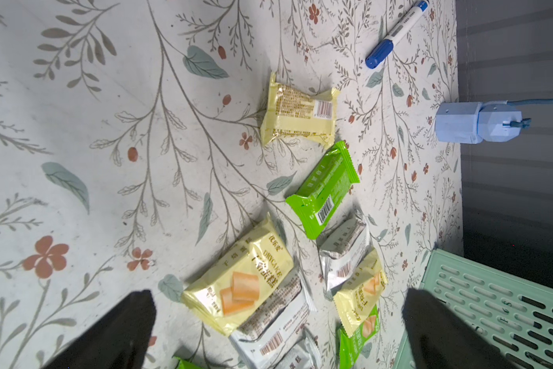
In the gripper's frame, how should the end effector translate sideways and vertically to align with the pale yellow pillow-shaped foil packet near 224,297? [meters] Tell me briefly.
Move 0.036 m left and 0.084 m down.
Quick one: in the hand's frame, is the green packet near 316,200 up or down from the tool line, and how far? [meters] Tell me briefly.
It's 0.057 m down in the gripper's frame.
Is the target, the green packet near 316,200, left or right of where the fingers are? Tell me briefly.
Confirmed: right.
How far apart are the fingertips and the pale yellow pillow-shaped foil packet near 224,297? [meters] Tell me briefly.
About 0.112 m straight-line.
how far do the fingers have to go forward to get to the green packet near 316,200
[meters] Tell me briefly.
It's 0.135 m.
